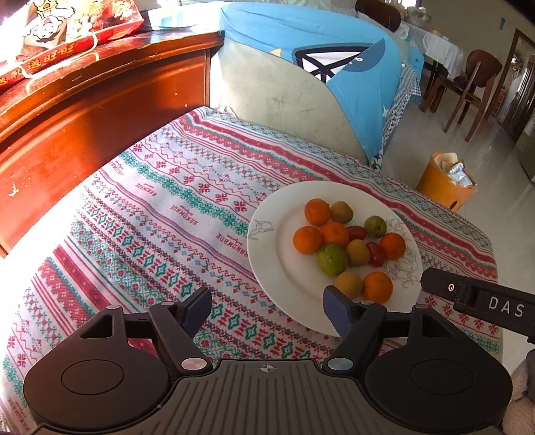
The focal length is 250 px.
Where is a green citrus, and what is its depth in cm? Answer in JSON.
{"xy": [331, 259], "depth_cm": 22.6}
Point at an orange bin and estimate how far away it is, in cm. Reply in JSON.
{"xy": [444, 187], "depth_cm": 60.5}
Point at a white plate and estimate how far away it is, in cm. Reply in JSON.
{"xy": [274, 267], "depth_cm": 23.5}
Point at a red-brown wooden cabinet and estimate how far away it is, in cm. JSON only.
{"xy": [83, 110], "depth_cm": 21.9}
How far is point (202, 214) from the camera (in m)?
0.278
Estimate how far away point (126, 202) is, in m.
0.269
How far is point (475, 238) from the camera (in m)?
0.302
